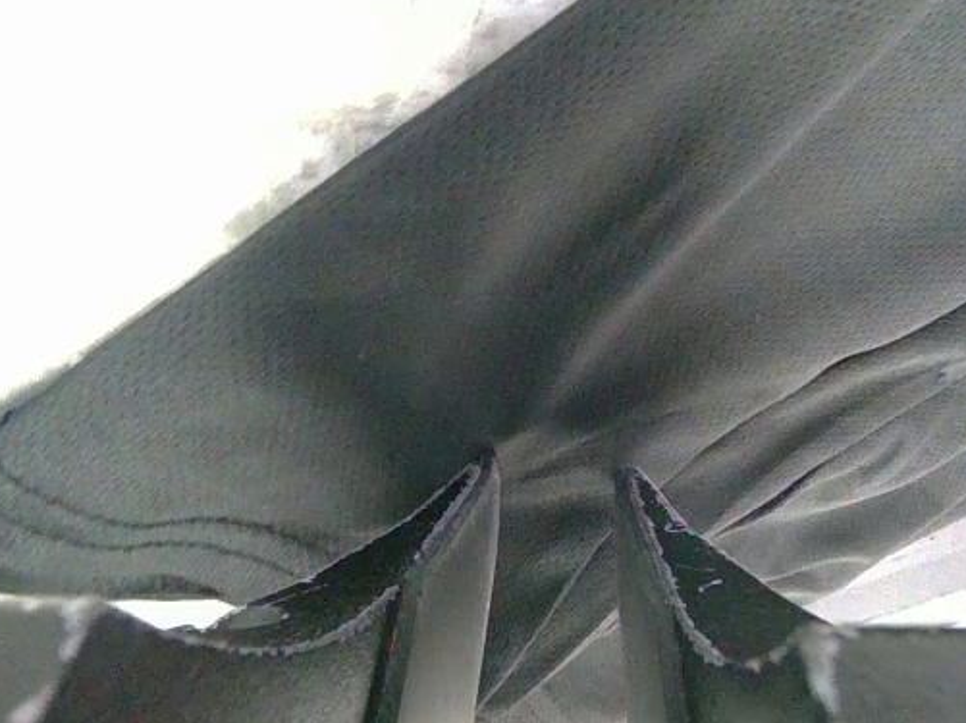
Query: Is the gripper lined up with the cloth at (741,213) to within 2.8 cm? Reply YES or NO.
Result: NO.
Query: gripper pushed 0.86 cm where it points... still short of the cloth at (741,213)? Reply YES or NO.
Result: YES.
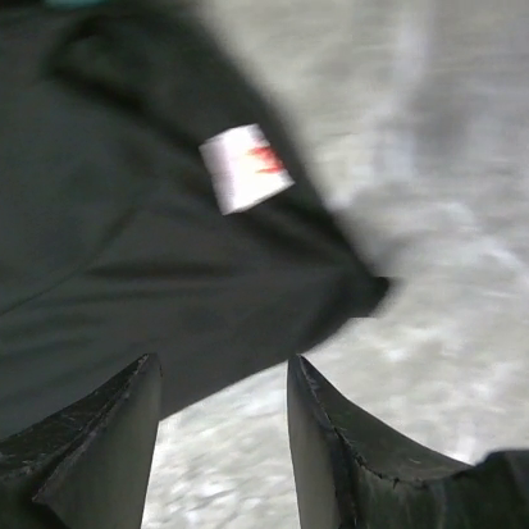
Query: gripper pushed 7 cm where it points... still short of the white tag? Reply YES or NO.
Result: YES.
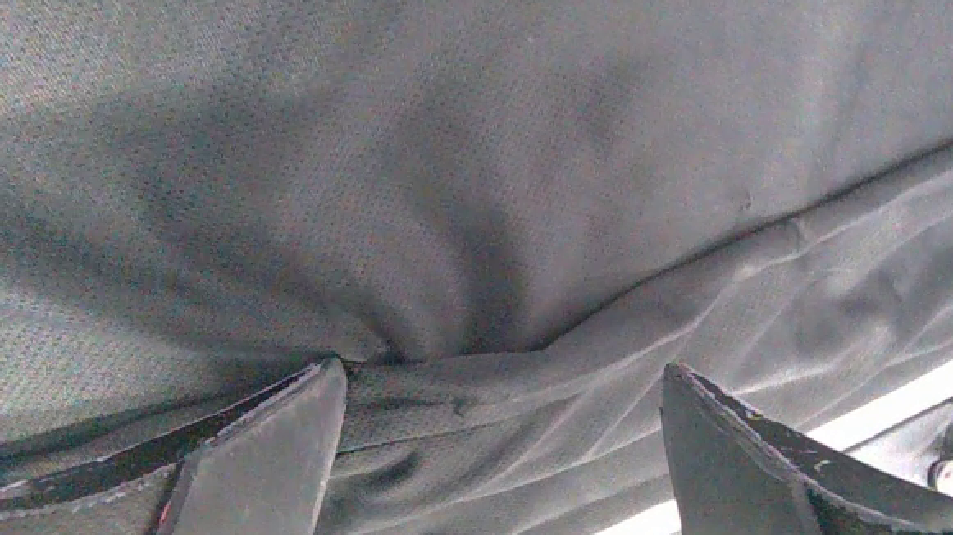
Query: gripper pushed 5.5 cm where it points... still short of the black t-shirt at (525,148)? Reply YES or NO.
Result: NO.
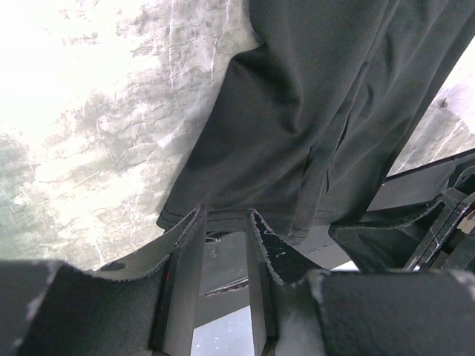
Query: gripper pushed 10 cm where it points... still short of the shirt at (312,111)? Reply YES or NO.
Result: NO.
